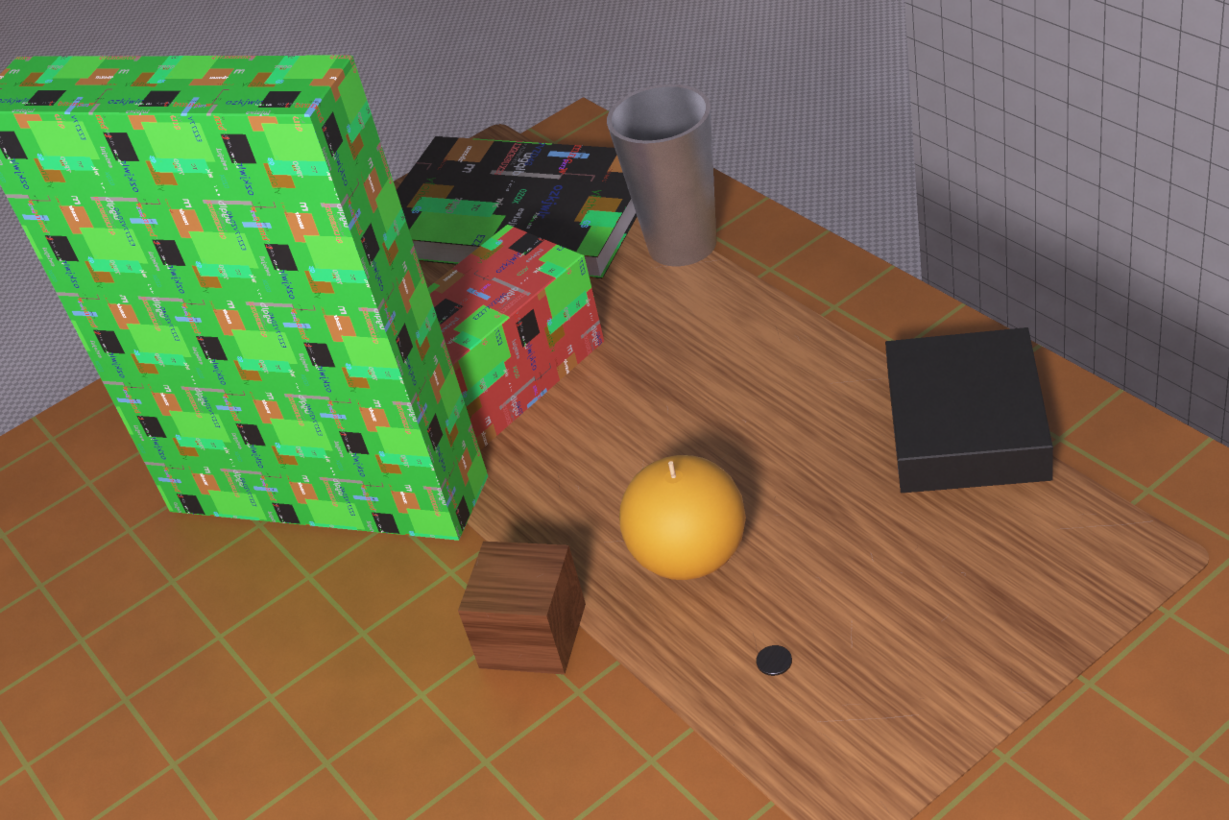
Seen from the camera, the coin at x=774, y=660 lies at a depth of eighty-three centimetres.
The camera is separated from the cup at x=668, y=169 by one hundred three centimetres.
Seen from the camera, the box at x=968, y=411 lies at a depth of ninety centimetres.
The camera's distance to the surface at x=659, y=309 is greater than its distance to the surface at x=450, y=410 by fourteen centimetres.
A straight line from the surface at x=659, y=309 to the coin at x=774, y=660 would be thirty centimetres long.
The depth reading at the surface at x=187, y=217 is eighty-one centimetres.
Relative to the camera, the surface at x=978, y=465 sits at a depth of eighty-nine centimetres.
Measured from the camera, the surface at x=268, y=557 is ninety-six centimetres away.
